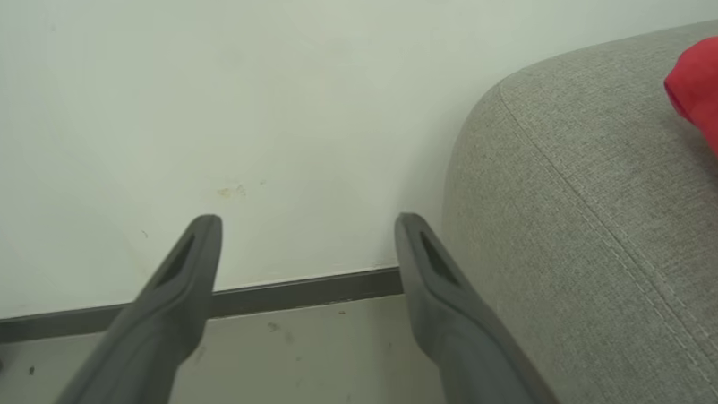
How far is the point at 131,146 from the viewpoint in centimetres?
46.4

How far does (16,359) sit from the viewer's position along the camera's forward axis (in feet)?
2.002

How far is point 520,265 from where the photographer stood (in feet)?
0.849

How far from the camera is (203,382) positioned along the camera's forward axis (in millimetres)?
546

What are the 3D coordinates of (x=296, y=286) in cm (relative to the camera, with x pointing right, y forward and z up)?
(-8.6, 59.7, -11.5)

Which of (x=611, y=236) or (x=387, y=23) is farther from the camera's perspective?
(x=387, y=23)

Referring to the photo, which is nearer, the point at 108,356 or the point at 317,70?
the point at 108,356

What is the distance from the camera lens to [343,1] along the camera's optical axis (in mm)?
392

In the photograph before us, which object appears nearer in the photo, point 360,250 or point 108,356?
point 108,356

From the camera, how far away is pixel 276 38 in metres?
0.407

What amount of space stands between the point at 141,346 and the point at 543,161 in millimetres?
250

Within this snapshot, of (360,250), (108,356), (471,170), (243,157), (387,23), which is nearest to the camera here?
(108,356)

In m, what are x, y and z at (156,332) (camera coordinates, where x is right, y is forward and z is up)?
(-0.035, 0.073, -0.023)

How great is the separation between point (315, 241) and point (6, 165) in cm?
36.9

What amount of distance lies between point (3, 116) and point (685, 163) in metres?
0.578

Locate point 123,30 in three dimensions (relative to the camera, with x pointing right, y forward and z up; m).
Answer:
(-0.218, 0.395, 0.159)

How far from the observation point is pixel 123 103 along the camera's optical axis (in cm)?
43.6

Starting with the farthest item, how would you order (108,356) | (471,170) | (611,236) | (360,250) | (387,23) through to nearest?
(360,250) → (387,23) → (471,170) → (611,236) → (108,356)

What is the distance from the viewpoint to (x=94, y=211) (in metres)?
0.511

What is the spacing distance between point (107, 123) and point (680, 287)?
1.603 ft

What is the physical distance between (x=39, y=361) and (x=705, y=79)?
801mm

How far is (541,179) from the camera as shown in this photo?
10.35 inches

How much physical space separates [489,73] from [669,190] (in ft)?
0.855
